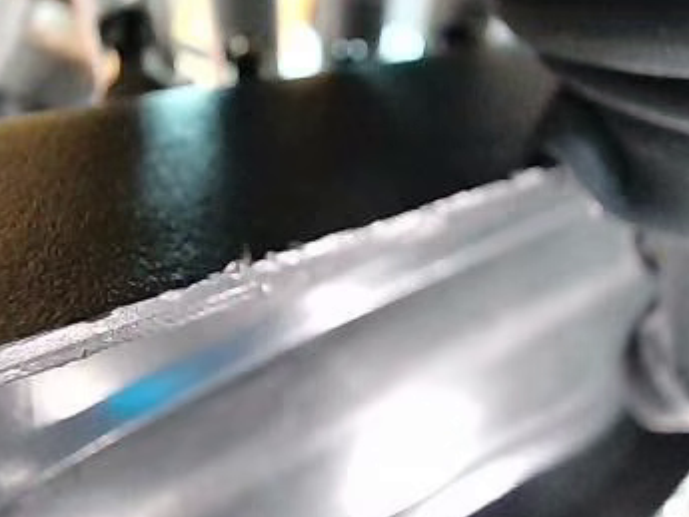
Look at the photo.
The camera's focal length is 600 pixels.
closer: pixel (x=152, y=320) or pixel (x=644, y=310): Pixel (x=152, y=320)
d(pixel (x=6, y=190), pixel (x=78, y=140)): 16 mm
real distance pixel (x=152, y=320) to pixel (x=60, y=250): 17 mm
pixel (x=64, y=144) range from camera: 81 mm
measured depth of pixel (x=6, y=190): 69 mm
